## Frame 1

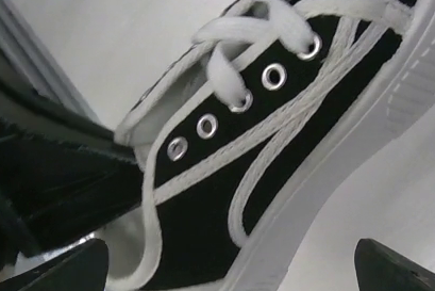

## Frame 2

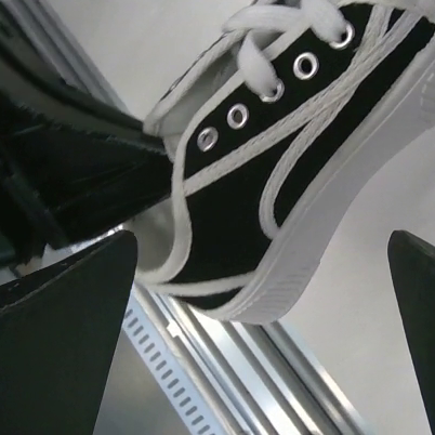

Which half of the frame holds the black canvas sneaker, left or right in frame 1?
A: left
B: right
B
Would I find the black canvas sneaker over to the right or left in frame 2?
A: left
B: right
B
